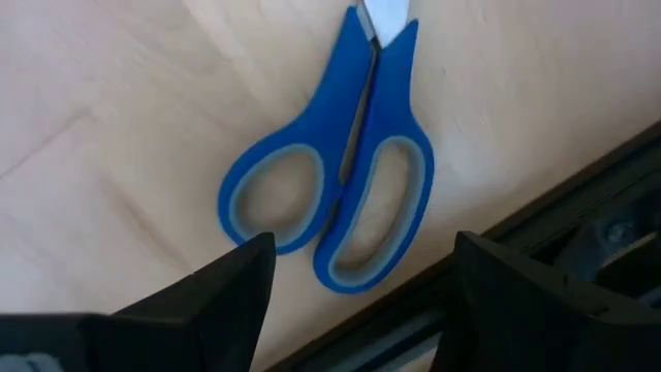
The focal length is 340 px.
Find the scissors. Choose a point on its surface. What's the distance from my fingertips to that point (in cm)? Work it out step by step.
Where the fingertips would meet: pixel (363, 245), depth ≈ 10.9 cm
Scissors: pixel (370, 62), depth ≈ 11.5 cm
Forward = object depth − fingertip depth = 11.5 − 10.9 = 0.6 cm
Right of the fingertips ≈ 0.3 cm
Down from the fingertips ≈ -6.2 cm
Total distance = √(forward² + right² + down²) = √(0.6² + 0.3² + (-6.2)²) = 6.2 cm
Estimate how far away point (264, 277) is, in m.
0.095
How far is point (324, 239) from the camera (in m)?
0.135
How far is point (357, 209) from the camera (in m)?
0.129
